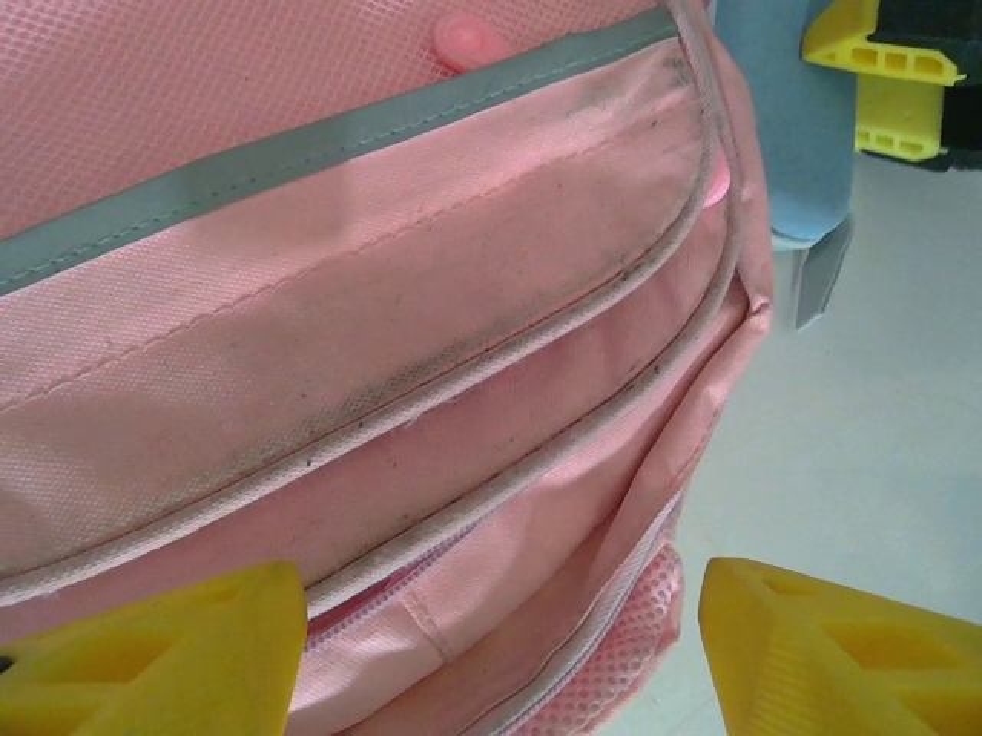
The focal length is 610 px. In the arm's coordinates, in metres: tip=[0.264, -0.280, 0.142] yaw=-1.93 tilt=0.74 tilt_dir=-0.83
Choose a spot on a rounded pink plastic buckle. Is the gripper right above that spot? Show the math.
Rounded pink plastic buckle: pixel (468, 45)
Going straight down, the gripper lands at: (438, 558)
Error right in the image ≈ 0.002 m
Error up in the image ≈ 0.113 m
Image right, in the arm's axes = (cos(yaw), sin(yaw)) = (cos(-1.93), sin(-1.93)) = (-0.352, -0.936)
Image up, in the arm's axes = (-sin(yaw), cos(yaw)) = (0.936, -0.352)
Move = error right * image right + error up * image up = 0.002 * (-0.352, -0.936) + 0.113 * (0.936, -0.352) = (0.105, -0.042) m
New position = tip + move = (0.264, -0.280) + (0.105, -0.042) = (0.369, -0.322) m
Length of the move = sqrt(0.105^2 + (-0.042)^2) = 0.113 m
Lined up (within 0.02 m)? 0.113 >= 0.02, so no
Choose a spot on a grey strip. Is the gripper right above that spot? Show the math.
Grey strip: pixel (233, 175)
Going straight down, the gripper lands at: (438, 558)
Error right in the image ≈ -0.044 m
Error up in the image ≈ 0.075 m
Image right, in the arm's axes = (cos(yaw), sin(yaw)) = (cos(-1.93), sin(-1.93)) = (-0.352, -0.936)
Image up, in the arm's axes = (-sin(yaw), cos(yaw)) = (0.936, -0.352)
Move = error right * image right + error up * image up = -0.044 * (-0.352, -0.936) + 0.075 * (0.936, -0.352) = (0.086, 0.015) m
New position = tip + move = (0.264, -0.280) + (0.086, 0.015) = (0.350, -0.265) m
Length of the move = sqrt(0.086^2 + 0.015^2) = 0.087 m
Lined up (within 0.02 m)? 0.087 >= 0.02, so no
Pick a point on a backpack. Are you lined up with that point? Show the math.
Backpack: pixel (387, 287)
Going straight down, the gripper lands at: (438, 558)
Error right in the image ≈ -0.013 m
Error up in the image ≈ 0.056 m
Image right, in the arm's axes = (cos(yaw), sin(yaw)) = (cos(-1.93), sin(-1.93)) = (-0.352, -0.936)
Image up, in the arm's axes = (-sin(yaw), cos(yaw)) = (0.936, -0.352)
Move = error right * image right + error up * image up = -0.013 * (-0.352, -0.936) + 0.056 * (0.936, -0.352) = (0.057, -0.008) m
New position = tip + move = (0.264, -0.280) + (0.057, -0.008) = (0.321, -0.288) m
Length of the move = sqrt(0.057^2 + (-0.008)^2) = 0.058 m
Lined up (within 0.02 m)? 0.058 >= 0.02, so no
